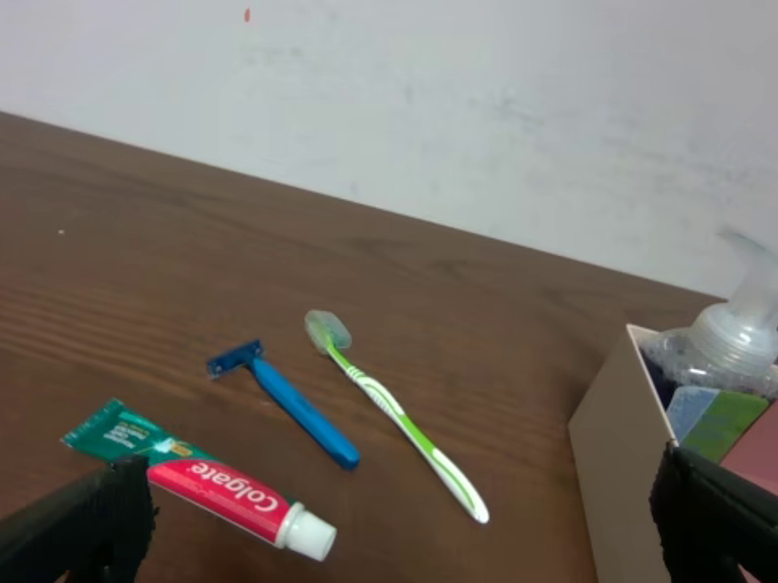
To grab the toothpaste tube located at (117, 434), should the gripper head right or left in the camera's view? Left
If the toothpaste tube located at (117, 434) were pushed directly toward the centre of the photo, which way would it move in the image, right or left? Right
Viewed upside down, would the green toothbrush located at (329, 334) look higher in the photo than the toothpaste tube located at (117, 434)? No
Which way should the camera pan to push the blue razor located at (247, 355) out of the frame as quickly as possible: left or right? Right
